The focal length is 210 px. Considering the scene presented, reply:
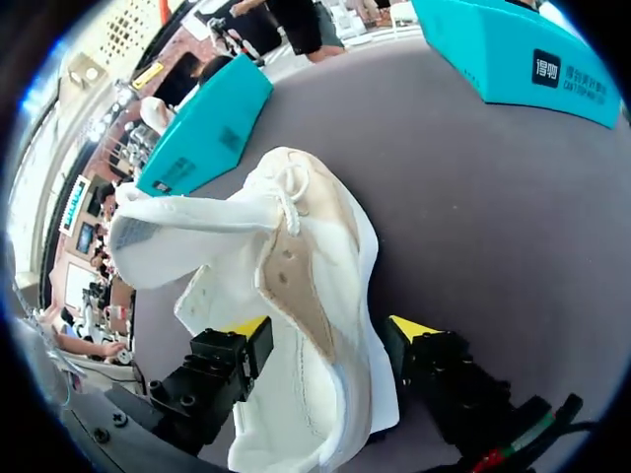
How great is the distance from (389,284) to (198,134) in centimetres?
35.3

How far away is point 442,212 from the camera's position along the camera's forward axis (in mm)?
161

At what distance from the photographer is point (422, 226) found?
0.543ft

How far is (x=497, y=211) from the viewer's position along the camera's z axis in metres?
0.14

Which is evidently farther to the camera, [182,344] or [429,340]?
[182,344]

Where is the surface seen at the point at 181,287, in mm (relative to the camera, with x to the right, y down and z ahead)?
(-279, 85, 313)

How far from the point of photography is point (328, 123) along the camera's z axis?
26.4 centimetres

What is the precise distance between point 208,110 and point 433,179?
0.37m

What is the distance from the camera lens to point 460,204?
154mm

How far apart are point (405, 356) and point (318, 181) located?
125 mm

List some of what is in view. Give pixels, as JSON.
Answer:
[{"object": "white shoe", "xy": [297, 256]}]

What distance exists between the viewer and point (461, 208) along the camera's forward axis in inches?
6.03

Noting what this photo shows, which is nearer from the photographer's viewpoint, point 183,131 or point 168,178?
point 183,131

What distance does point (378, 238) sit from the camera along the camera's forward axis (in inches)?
7.10

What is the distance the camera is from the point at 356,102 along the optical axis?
25.6 centimetres

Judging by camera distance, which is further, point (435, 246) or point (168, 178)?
point (168, 178)

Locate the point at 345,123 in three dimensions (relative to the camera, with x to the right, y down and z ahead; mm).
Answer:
(21, -161, 248)

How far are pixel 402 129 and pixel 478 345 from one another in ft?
0.76
